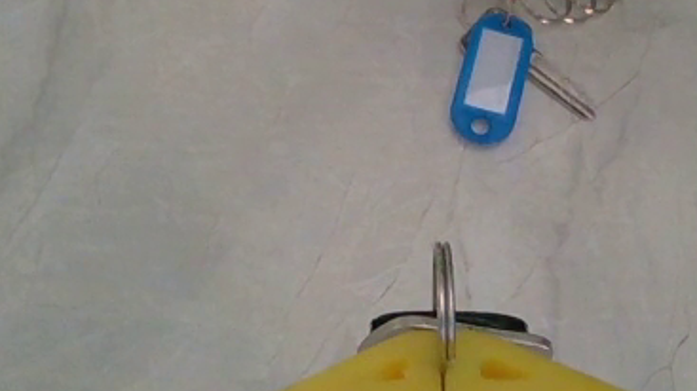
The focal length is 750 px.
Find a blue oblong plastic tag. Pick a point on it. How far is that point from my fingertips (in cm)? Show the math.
Where the fingertips would meet: pixel (443, 373), depth ≈ 9.3 cm
Blue oblong plastic tag: pixel (496, 65), depth ≈ 25.4 cm
Ahead = object depth − fingertip depth = 25.4 − 9.3 = 16.1 cm
Right of the fingertips ≈ 1.9 cm
Down from the fingertips ≈ -4.4 cm
Total distance = √(ahead² + right² + down²) = √(16.1² + 1.9² + (-4.4)²) = 16.8 cm
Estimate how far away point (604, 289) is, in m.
0.23
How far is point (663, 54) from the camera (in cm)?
26.4
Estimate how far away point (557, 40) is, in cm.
26.4
